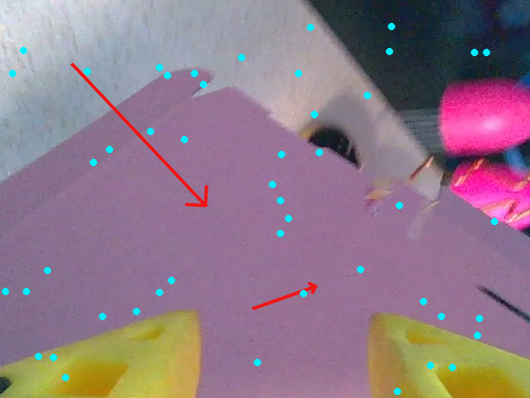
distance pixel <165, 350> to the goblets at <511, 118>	52.3cm
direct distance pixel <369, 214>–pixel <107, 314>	15.0cm
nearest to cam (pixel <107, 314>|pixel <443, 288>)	pixel <107, 314>
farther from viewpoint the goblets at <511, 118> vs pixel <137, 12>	the goblets at <511, 118>
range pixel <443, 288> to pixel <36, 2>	33.3cm
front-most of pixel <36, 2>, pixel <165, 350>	pixel <165, 350>
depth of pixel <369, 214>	26.5cm
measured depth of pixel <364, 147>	66.7cm
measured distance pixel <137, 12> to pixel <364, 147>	39.5cm
